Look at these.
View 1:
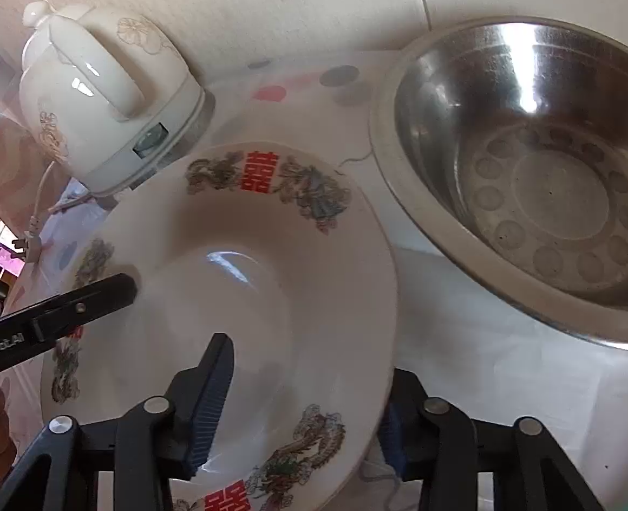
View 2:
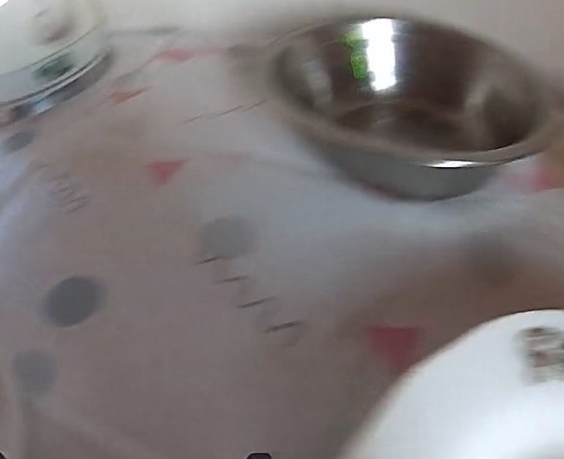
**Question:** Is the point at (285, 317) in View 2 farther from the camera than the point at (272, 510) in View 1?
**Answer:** Yes.

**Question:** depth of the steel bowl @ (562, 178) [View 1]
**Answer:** Roughly 12.8 centimetres.

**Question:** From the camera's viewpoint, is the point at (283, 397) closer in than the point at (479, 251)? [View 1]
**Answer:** No.

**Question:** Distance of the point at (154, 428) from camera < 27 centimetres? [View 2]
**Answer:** Yes.

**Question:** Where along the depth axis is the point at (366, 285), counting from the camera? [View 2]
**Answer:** Roughly 23.2 centimetres.

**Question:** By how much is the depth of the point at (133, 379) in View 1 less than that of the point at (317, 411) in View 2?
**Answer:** 4.4 centimetres.

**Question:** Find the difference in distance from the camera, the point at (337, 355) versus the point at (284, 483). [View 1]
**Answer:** Roughly 2.1 centimetres.

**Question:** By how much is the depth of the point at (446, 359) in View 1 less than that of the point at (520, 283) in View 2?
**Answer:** 11.8 centimetres.

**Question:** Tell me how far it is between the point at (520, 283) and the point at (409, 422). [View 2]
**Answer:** Roughly 11.9 centimetres.

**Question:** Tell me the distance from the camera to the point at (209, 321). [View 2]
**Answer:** Roughly 21.9 centimetres.

